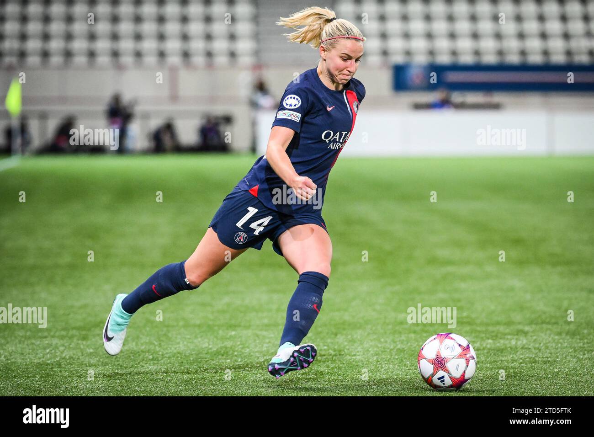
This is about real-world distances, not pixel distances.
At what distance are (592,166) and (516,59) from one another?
1290cm

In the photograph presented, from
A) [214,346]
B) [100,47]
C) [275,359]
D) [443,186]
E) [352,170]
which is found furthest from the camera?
[100,47]

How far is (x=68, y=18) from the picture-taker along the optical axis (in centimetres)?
3161

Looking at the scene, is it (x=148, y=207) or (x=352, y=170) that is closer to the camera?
(x=148, y=207)

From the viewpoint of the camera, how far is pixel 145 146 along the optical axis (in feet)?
92.2

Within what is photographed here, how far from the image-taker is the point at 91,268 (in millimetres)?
9297

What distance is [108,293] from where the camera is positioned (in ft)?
26.2

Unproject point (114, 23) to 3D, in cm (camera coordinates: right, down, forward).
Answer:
(-704, -750, 3172)

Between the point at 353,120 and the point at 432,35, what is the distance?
94.6 feet

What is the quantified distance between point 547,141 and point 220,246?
835 inches

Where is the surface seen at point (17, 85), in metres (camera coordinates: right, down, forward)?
(-8.18, -3.90, 24.12)

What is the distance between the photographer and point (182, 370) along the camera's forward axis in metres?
5.16

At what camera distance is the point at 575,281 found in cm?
834

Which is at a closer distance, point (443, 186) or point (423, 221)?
point (423, 221)

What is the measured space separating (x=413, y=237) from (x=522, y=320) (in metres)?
4.41

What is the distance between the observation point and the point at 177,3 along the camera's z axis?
3244 centimetres

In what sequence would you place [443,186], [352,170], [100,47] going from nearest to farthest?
[443,186]
[352,170]
[100,47]

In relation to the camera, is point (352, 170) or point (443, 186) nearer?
point (443, 186)

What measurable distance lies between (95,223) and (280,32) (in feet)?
66.8

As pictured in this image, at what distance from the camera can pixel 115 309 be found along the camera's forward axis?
213 inches

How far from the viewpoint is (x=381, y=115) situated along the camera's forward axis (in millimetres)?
23172

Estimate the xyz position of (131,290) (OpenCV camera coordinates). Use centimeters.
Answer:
(-163, 70, 812)

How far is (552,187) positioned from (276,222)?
1209 cm
